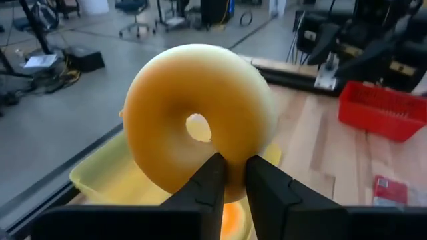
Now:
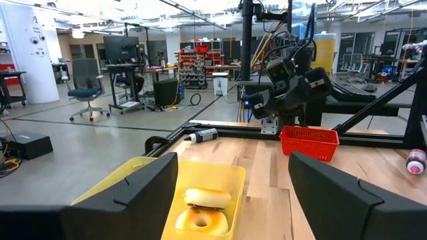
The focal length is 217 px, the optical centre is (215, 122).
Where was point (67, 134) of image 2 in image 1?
[117, 50]
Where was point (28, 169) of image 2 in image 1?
[86, 81]
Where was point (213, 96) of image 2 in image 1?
[267, 16]
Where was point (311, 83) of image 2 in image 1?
moved
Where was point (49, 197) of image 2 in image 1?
[103, 110]
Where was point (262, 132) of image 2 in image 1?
[316, 84]
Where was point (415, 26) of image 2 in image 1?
out of view
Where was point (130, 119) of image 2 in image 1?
[175, 38]
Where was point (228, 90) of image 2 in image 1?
[286, 9]
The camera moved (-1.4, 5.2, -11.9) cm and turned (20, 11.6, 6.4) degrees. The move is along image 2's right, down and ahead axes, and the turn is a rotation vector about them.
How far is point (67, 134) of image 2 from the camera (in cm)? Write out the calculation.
Match in image 1: (117, 50)
Lens distortion: small
With the camera's turn undone = (117, 50) rotated by (-20, -11.6, -6.4) degrees = (60, 139)
Disparity in x = 60 - 67 = -7 px, too small to triangulate
Depth by eye ≈ 334.5 cm
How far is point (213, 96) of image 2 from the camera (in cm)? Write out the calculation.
Match in image 1: (267, 16)
Lens distortion: small
With the camera's turn undone = (267, 16) rotated by (-20, -11.6, -6.4) degrees = (212, 98)
Disparity in y = 98 - 96 = 2 px, too small to triangulate
Depth by eye ≈ 557.3 cm
